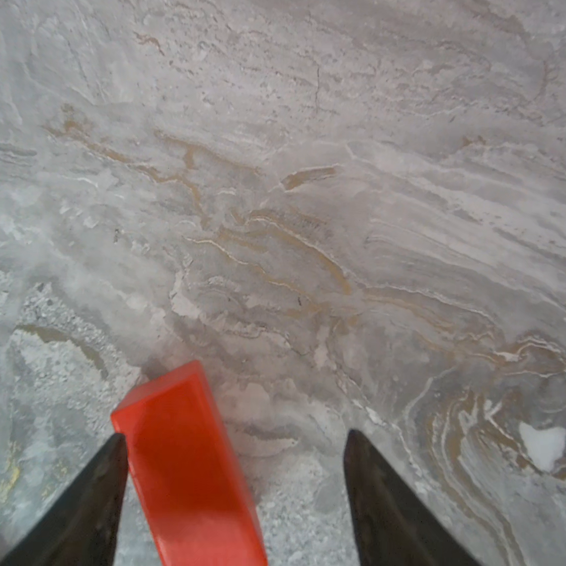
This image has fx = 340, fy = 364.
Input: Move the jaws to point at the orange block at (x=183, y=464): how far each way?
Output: Left 1.9 cm, down 1.6 cm
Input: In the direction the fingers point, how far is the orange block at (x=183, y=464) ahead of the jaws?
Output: 0.8 cm
